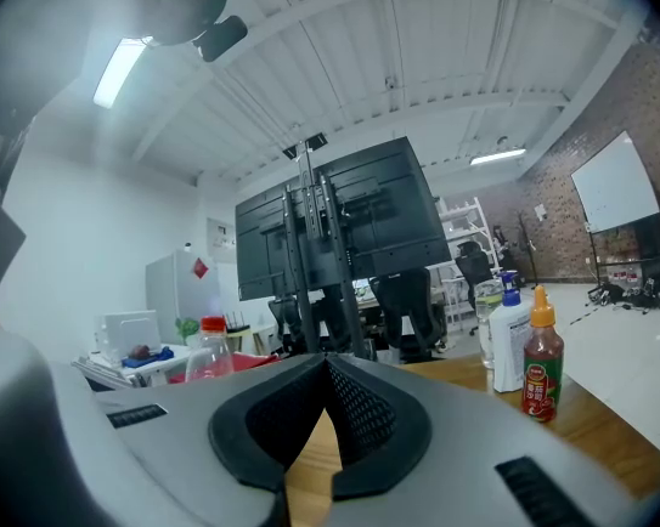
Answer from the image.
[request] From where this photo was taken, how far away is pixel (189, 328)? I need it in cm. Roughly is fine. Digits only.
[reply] 100
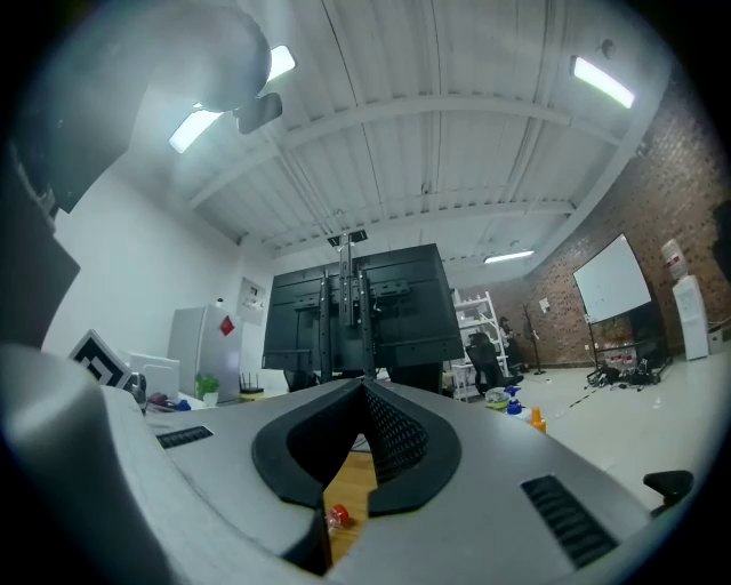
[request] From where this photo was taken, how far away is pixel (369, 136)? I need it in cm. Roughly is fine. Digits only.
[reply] 148
